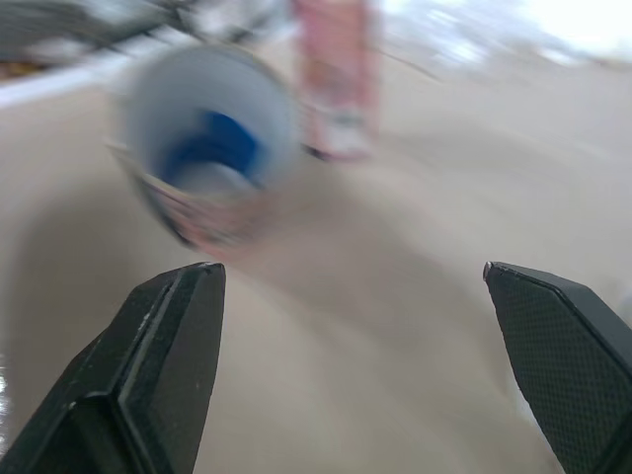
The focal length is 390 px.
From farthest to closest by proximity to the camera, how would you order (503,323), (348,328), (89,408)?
(348,328) → (503,323) → (89,408)

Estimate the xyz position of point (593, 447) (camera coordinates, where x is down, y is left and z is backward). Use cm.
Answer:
(3.5, -4.5, -6.3)

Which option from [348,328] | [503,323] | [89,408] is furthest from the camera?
[348,328]

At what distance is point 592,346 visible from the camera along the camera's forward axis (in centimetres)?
6.4

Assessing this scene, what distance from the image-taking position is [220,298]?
97 mm

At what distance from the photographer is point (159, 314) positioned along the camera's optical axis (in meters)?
0.066

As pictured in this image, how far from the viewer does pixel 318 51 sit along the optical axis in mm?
318

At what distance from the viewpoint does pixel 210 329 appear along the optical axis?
0.085 meters

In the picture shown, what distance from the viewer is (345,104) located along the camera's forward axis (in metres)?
0.340

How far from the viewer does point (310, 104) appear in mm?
346

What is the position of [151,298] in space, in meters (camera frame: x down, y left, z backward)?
(0.011, 0.031, -0.071)

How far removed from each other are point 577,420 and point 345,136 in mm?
317

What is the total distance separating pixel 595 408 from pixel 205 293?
0.244 feet

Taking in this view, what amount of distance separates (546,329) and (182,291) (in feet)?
0.236

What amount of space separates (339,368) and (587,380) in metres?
0.138

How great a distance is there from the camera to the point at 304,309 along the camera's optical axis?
226 mm

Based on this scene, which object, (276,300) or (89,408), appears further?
(276,300)

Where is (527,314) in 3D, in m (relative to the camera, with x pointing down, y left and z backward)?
(0.017, -0.046, -0.084)

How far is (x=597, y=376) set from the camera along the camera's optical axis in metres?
0.063

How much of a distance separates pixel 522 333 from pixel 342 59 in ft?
0.943

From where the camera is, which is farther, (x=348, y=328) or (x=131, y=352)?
(x=348, y=328)

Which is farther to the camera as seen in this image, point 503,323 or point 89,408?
point 503,323

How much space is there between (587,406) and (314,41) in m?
0.315
